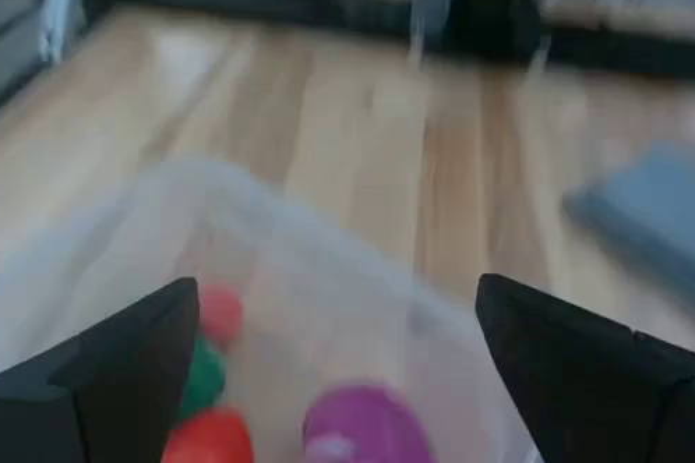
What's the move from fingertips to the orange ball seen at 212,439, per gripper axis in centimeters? left: 4.0, down: 7.4 and forward: 2.5
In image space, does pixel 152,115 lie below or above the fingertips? above
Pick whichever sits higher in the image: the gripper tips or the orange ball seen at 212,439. the gripper tips
